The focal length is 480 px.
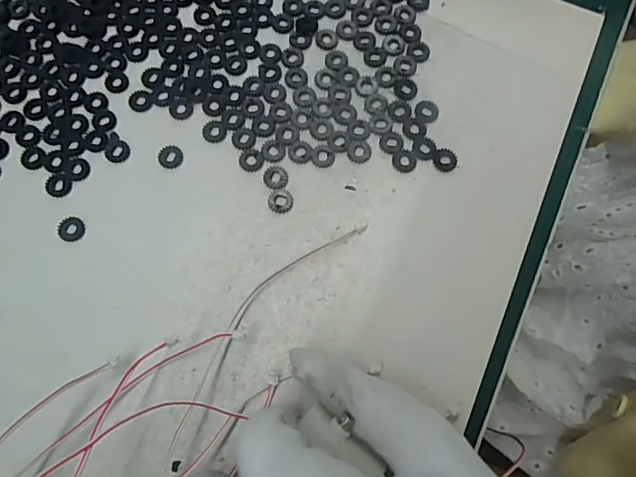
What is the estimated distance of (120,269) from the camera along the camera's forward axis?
20.1 centimetres

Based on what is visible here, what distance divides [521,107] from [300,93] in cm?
10.1

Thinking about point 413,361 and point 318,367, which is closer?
point 318,367

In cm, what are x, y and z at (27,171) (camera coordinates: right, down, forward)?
(-12.7, -3.0, 21.0)

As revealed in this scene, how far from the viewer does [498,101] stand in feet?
0.724

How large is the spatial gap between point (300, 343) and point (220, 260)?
0.048 m

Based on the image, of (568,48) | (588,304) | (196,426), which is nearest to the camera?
(196,426)

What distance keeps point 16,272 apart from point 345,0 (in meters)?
0.193

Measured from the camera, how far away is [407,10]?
23.1 centimetres

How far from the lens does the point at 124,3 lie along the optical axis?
9.13 inches

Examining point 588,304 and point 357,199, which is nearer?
point 357,199

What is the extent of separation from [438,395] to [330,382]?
0.168 ft

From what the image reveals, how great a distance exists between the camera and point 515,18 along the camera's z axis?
0.235 metres

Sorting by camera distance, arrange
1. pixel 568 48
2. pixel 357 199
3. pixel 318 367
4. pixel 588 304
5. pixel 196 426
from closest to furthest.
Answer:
pixel 318 367 < pixel 196 426 < pixel 357 199 < pixel 568 48 < pixel 588 304

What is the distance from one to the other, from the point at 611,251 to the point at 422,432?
0.534ft

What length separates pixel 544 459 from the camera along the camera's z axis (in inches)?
12.90

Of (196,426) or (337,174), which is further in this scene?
(337,174)

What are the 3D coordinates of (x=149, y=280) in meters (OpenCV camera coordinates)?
(-0.070, 0.017, 0.200)

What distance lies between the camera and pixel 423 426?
164mm

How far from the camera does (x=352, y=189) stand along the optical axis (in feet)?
0.689

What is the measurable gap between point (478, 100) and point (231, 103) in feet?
0.372

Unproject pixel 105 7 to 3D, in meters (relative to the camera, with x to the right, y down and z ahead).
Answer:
(-0.102, -0.111, 0.231)

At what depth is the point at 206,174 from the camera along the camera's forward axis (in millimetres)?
212
